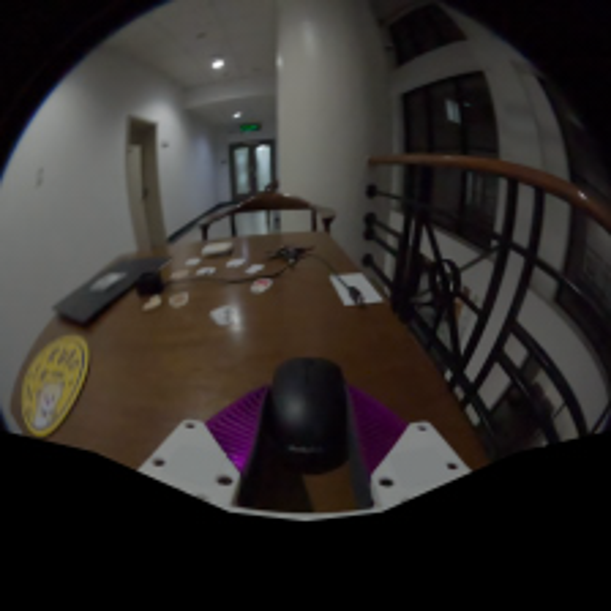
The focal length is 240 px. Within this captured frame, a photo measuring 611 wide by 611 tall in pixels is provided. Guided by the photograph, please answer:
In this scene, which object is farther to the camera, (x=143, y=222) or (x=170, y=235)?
(x=170, y=235)

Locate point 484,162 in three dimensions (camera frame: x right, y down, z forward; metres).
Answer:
(0.503, -0.402, 0.424)

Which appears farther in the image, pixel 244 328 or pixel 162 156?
pixel 162 156

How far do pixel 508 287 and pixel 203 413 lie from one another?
1.773 metres

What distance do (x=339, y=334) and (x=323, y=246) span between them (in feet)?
1.110

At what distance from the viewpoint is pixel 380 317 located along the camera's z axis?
1.005 feet

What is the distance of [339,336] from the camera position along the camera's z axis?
0.275 metres

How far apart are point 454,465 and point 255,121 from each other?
7261 mm

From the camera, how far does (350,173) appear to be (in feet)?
4.255

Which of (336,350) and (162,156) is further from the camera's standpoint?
(162,156)

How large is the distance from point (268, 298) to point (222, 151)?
7133 mm

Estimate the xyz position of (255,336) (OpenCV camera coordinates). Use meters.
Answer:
(-0.060, 0.038, 0.274)

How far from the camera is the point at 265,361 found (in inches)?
9.44

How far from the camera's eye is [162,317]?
308 millimetres

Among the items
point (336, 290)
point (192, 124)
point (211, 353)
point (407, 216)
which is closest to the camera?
point (211, 353)

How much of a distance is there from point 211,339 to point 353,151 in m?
1.421

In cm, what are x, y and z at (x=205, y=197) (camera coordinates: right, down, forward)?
(-251.5, -269.1, 520.4)

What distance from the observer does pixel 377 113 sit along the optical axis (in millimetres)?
1111

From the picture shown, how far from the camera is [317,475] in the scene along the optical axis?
135 mm

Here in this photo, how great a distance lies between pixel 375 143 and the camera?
1220 mm

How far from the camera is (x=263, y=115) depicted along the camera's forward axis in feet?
15.020

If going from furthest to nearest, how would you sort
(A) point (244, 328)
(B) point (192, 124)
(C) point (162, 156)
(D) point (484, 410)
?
1. (B) point (192, 124)
2. (C) point (162, 156)
3. (D) point (484, 410)
4. (A) point (244, 328)

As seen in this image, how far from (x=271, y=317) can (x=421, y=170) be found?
0.966 m
